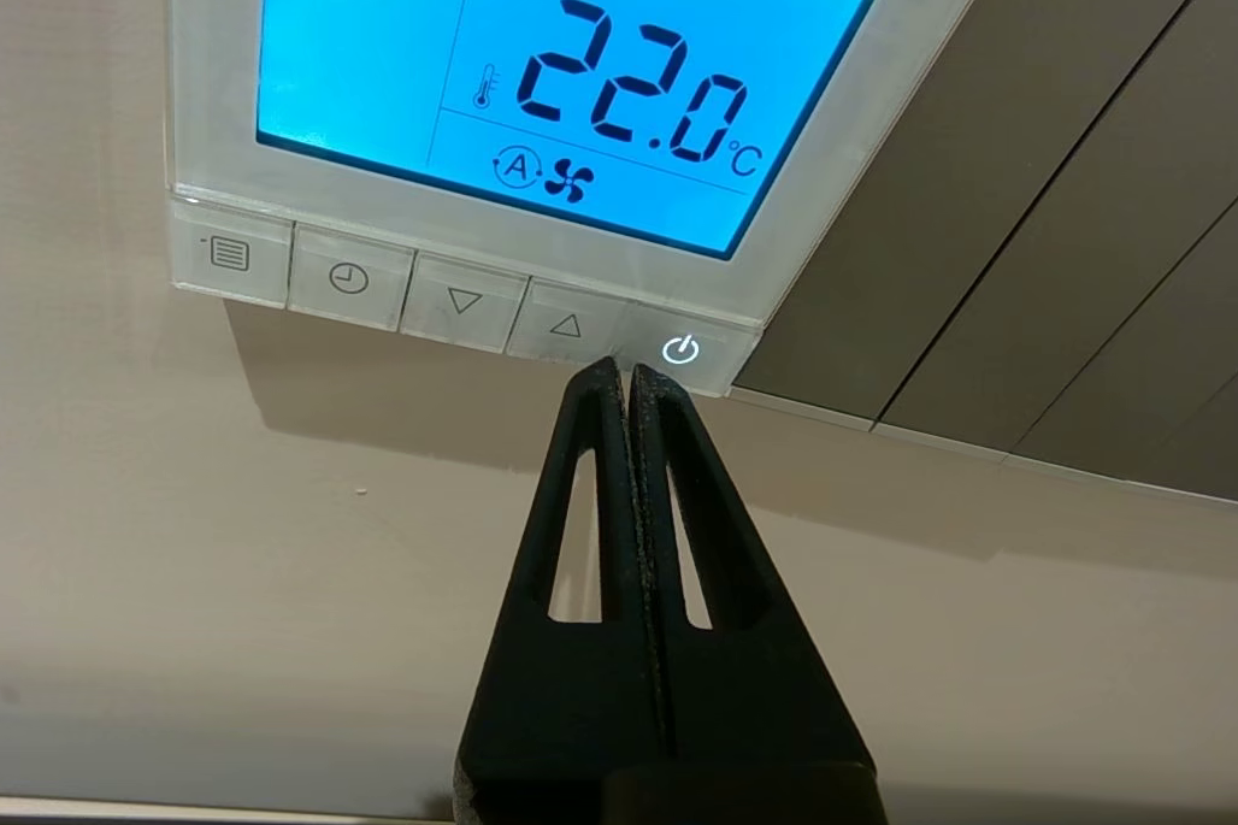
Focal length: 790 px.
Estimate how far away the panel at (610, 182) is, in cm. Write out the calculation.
True size ≈ 8.9 cm
Edges: (169, 182), (853, 182)
Size in pixels = 853 − 169 = 684 px
Depth = focal length × true size ÷ size in pixels = 790 × 8.9 ÷ 684 = 10.3 cm
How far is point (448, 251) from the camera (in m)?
0.108
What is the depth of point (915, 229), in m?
0.113
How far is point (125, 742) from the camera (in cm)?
24.5
